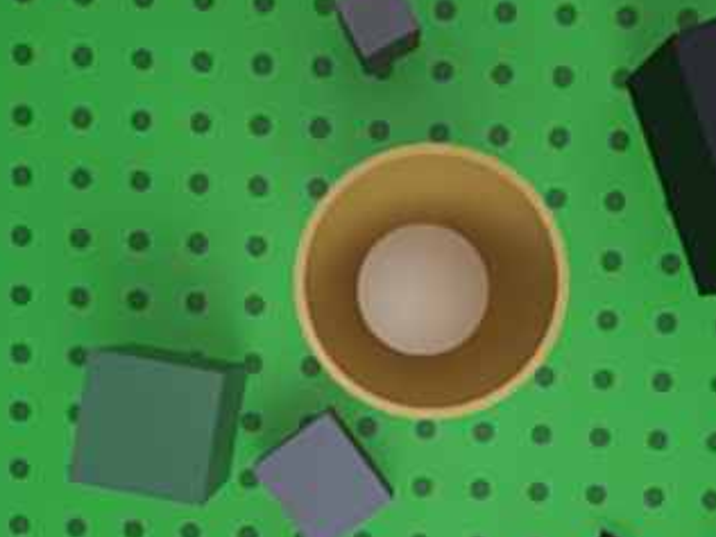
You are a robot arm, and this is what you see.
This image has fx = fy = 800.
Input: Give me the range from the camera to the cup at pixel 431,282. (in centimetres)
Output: 34.4
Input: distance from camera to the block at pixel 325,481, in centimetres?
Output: 32.4
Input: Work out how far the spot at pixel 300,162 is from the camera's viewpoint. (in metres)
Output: 0.353
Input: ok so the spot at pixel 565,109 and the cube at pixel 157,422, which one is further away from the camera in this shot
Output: spot at pixel 565,109
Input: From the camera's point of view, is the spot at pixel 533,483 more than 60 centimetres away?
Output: Nope.
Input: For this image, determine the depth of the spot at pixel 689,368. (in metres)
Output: 0.340
